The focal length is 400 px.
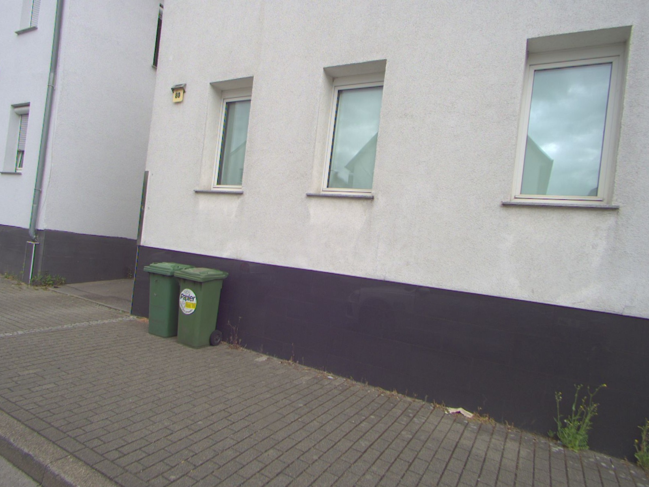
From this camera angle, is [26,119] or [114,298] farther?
[26,119]

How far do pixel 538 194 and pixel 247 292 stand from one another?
133 inches

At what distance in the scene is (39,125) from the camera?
7763 millimetres

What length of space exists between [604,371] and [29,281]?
8.86 metres

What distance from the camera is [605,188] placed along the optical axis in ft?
12.4

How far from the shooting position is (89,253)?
8.28 metres

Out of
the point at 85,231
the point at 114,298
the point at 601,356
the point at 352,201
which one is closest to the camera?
the point at 601,356

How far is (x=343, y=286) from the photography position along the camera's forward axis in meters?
4.45

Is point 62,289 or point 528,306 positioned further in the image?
point 62,289

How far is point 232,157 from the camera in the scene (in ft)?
18.9

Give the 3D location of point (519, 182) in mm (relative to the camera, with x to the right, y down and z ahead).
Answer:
(1914, -571, 4077)

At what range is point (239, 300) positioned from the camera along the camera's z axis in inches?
201

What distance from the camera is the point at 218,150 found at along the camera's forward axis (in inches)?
230

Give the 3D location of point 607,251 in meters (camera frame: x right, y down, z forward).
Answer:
(2.36, 0.07, 3.50)

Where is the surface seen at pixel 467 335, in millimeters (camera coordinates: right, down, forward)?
(1351, 845, 3883)

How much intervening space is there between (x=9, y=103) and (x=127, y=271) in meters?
4.23

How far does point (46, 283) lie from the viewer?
7517 mm

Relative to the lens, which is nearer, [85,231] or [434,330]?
[434,330]

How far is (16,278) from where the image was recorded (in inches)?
291

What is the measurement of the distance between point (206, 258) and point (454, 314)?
129 inches

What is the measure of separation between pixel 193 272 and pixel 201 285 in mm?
246

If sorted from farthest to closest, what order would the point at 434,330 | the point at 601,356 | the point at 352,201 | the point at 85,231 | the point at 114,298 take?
the point at 85,231 > the point at 114,298 > the point at 352,201 > the point at 434,330 > the point at 601,356

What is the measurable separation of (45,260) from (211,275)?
4707 millimetres
